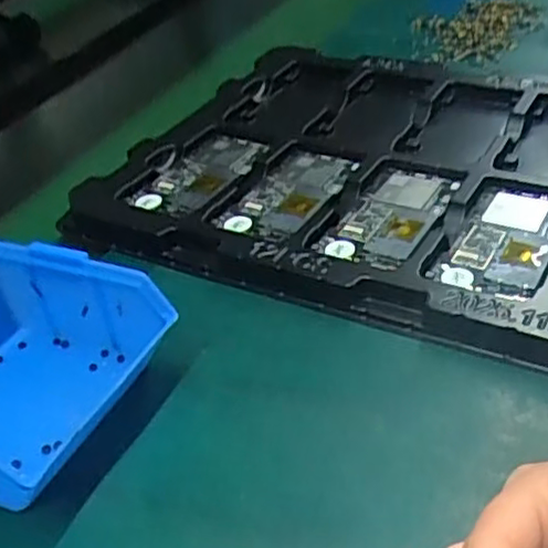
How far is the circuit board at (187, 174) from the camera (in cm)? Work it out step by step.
Opposite edges: (145, 210), (255, 142)
Actual span ≈ 10.4 cm
Span in pixels = √((255 − 145)² + (210 − 142)²) = 129 px
Focal length ≈ 710 px
Depth = focal length × actual span ÷ span in pixels = 710 × 10.4 ÷ 129 = 57.2 cm
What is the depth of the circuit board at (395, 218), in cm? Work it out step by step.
Opposite edges: (311, 247), (460, 182)
Actual span ≈ 11.5 cm
Span in pixels = √((460 − 311)² + (247 − 182)²) = 163 px
Depth = focal length × actual span ÷ span in pixels = 710 × 11.5 ÷ 163 = 50.1 cm
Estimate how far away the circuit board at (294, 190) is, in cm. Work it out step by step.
Opposite edges: (213, 223), (357, 163)
Actual span ≈ 11.8 cm
Span in pixels = √((357 − 213)² + (223 − 163)²) = 156 px
Depth = focal length × actual span ÷ span in pixels = 710 × 11.8 ÷ 156 = 53.7 cm
